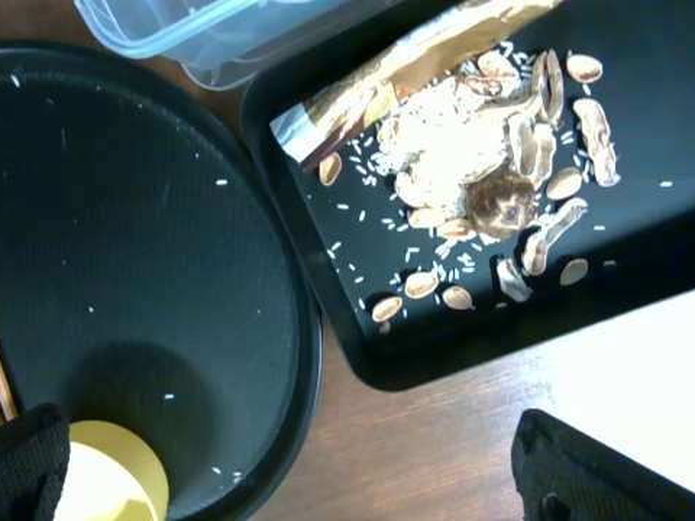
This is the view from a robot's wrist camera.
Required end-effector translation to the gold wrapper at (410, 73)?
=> The gold wrapper at (410, 73) is 6.2 cm right, 5.8 cm up and 19.0 cm forward.
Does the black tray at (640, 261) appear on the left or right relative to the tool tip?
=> right
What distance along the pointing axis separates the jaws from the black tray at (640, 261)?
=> Approximately 16.8 cm.
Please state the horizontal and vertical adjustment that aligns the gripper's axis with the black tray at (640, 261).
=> To center the black tray at (640, 261) on the tool axis, the gripper moves 19.7 cm right and 3.8 cm down.
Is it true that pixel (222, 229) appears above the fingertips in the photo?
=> Yes.
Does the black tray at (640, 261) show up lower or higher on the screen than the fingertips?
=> In the photo, the black tray at (640, 261) appears higher than the fingertips.
